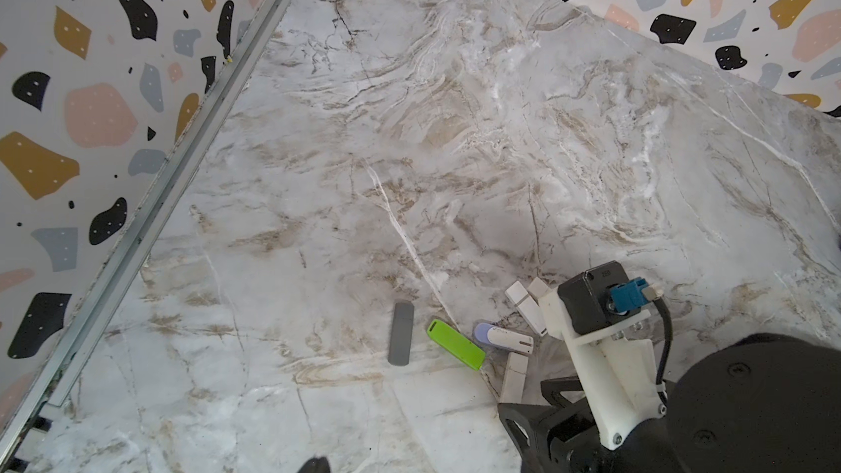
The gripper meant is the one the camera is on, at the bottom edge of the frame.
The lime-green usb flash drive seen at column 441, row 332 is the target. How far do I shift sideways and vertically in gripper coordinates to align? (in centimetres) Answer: right 1.2 cm / down 8.8 cm
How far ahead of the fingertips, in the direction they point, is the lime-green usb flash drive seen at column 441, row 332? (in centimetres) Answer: 19.2 cm
